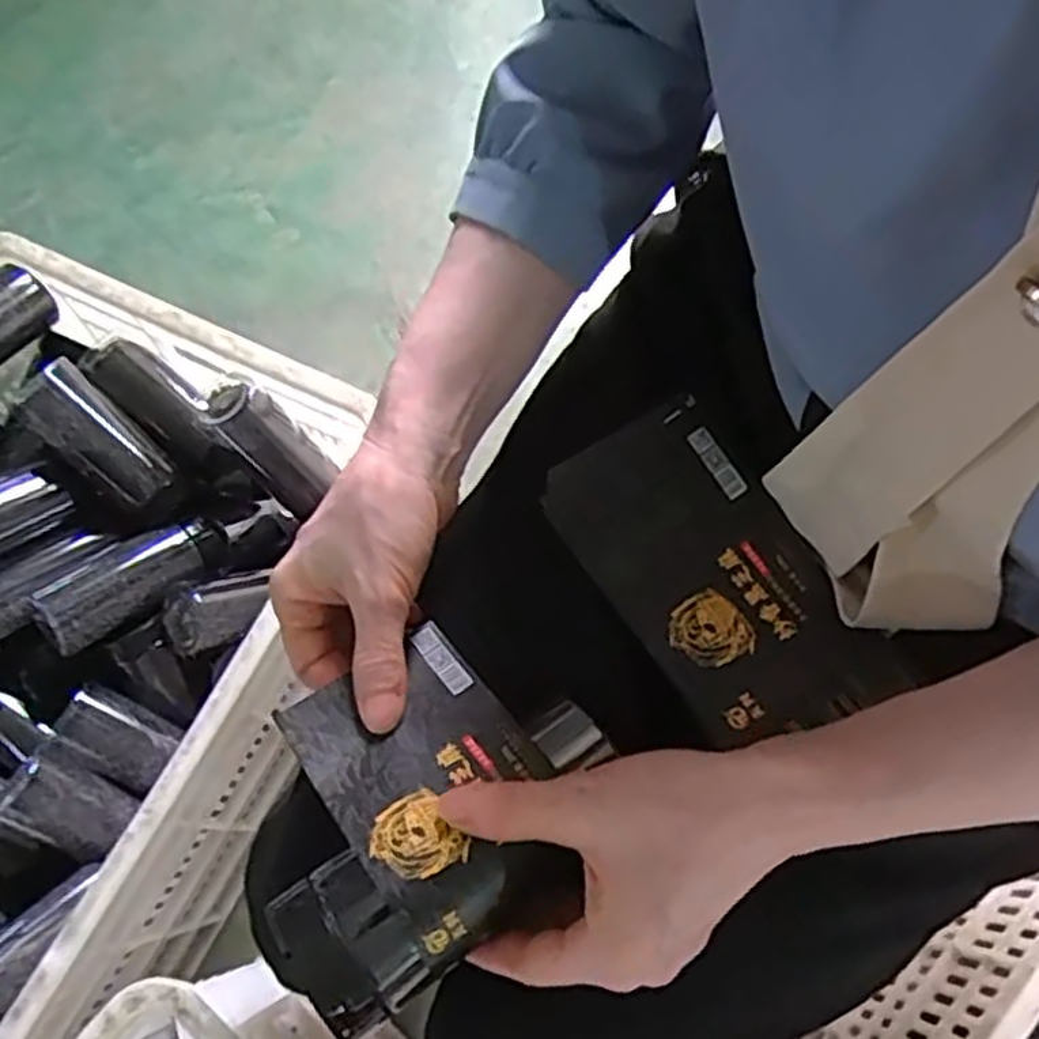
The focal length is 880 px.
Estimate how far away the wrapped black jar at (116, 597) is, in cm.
76.8
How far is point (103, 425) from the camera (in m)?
0.746
